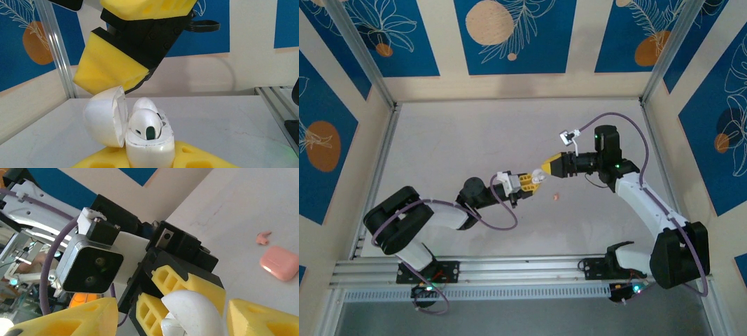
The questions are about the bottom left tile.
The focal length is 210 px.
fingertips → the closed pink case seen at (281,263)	28.4 centimetres
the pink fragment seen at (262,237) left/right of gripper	Right
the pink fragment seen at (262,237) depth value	38.3 centimetres
